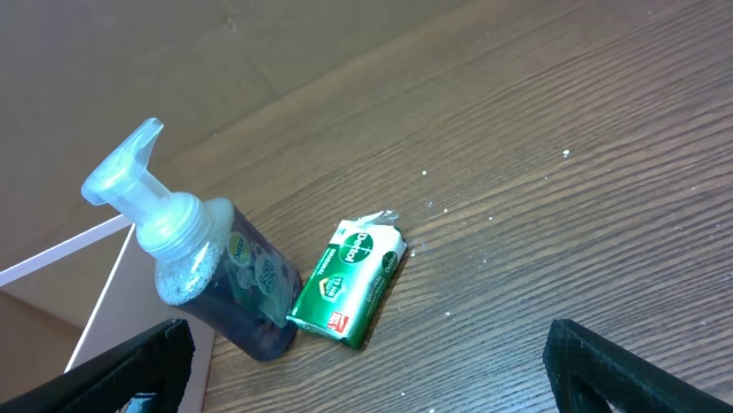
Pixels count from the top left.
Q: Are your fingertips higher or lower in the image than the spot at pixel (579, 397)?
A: higher
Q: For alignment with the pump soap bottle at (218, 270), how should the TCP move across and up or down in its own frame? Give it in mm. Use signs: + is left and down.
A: (+86, +55)
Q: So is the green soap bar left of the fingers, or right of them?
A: left
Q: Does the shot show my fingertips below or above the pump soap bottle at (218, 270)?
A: below
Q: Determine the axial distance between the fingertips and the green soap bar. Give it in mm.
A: 138
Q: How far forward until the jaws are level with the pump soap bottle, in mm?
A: 111
